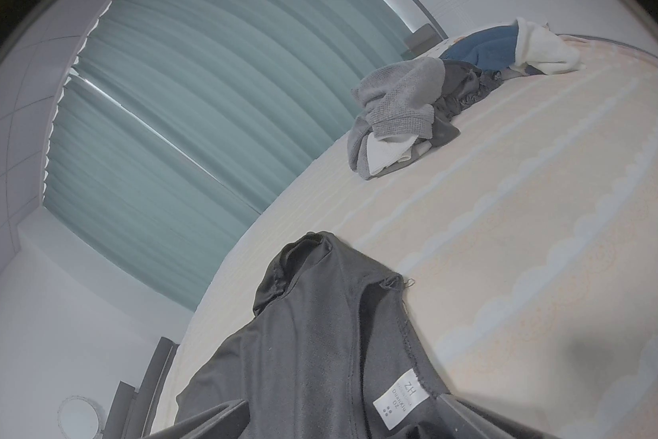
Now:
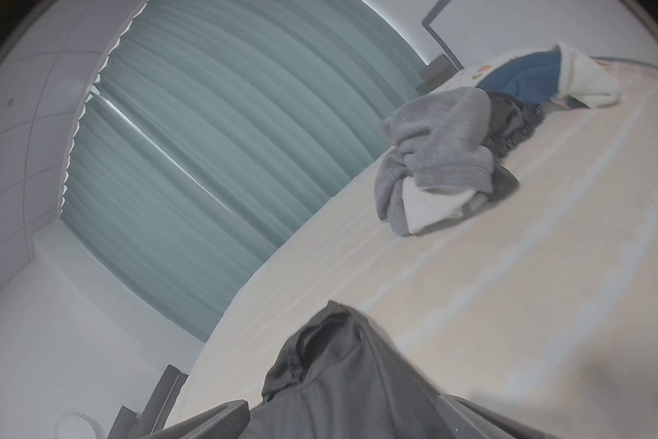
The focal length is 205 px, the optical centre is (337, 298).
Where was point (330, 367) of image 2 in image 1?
[306, 270]
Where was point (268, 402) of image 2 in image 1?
[259, 315]
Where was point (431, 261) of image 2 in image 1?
[384, 192]
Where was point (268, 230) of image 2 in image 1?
[254, 196]
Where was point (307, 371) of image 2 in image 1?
[289, 282]
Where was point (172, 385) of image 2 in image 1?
[167, 356]
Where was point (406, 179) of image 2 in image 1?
[370, 134]
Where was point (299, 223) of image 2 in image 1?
[284, 186]
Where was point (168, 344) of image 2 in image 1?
[160, 316]
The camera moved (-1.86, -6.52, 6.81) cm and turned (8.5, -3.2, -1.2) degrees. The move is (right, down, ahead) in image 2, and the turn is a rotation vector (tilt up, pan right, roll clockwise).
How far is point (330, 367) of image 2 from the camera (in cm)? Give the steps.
Match in image 1: (306, 270)
Lens distortion: small
Corrected for the turn = (306, 270) rotated by (-8.5, 3.2, 1.2) degrees = (318, 300)
Shift in y = 300 - 367 = -67 px
Pixels from centre = 300 - 298 = 2 px
Depth = (focal length × move down - pixels from centre × move ahead) / shift = (205 × (-6.52) - 2 × 6.81) / (-67) = (-1336.6 - 13.62) / (-67) = -1350.22 / (-67) = 20.2 cm
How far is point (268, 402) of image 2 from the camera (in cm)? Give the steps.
Match in image 1: (259, 315)
Lens distortion: too large to triangulate
Estimated depth ≈ 24.5 cm
